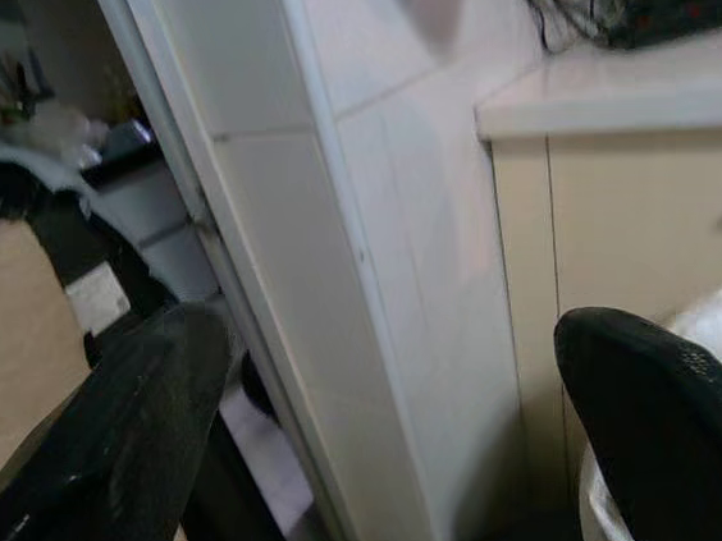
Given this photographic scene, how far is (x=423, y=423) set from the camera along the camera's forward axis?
52.3 centimetres

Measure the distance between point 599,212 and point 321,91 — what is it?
1.016ft

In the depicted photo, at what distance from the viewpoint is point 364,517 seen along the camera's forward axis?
67.8 cm

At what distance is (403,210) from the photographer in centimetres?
44.4

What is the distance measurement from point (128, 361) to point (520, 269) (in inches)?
22.51

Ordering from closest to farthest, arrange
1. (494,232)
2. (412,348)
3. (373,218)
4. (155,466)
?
(155,466), (373,218), (412,348), (494,232)

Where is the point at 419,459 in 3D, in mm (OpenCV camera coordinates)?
(60, 195, 532)

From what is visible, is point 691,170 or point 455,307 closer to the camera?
point 691,170

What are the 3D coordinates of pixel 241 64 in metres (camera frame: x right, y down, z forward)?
(-0.088, -0.150, 0.378)

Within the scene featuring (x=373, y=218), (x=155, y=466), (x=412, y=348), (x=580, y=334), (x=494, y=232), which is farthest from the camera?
(x=494, y=232)

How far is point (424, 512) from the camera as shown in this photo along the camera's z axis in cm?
57.6

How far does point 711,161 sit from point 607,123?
3.41 inches

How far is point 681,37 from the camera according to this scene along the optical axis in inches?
21.44

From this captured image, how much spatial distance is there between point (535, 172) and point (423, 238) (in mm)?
151

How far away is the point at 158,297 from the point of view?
491 millimetres

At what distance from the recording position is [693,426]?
64 millimetres

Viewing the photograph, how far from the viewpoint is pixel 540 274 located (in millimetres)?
587

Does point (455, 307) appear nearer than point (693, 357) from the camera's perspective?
No

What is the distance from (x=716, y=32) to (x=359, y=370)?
1.667ft

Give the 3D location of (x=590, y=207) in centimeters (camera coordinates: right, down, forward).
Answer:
(22.6, -6.1, 51.3)

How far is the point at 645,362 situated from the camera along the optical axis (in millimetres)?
73

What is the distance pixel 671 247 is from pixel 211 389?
1.657 ft

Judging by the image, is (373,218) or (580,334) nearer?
(580,334)
